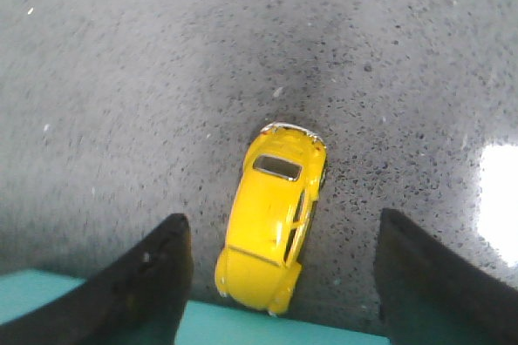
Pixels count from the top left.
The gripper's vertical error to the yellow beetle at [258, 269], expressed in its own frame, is 2.8 inches down.
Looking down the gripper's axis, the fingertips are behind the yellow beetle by 3.6 inches.
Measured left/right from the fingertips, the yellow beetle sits 0.4 inches left.
